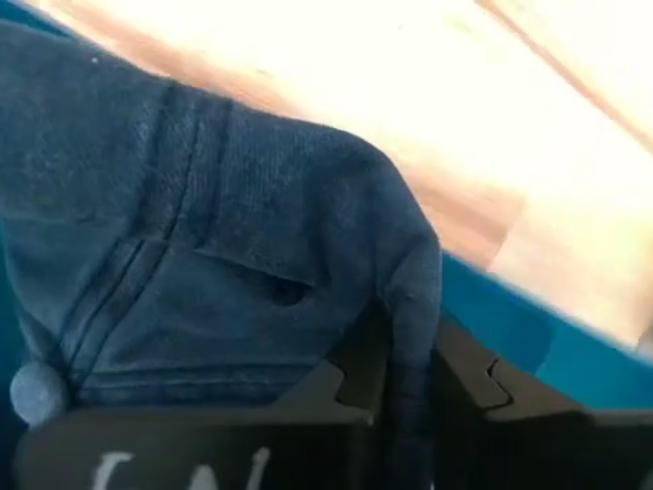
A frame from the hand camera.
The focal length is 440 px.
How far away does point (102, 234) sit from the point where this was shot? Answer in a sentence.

In this image, the depth of point (102, 234) is roughly 12.0cm.

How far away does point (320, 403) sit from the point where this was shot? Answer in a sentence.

In this image, the depth of point (320, 403) is roughly 6.0cm.

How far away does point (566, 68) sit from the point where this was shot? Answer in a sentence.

In this image, the depth of point (566, 68) is roughly 17.0cm.

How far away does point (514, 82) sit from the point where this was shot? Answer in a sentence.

In this image, the depth of point (514, 82) is roughly 16.7cm.

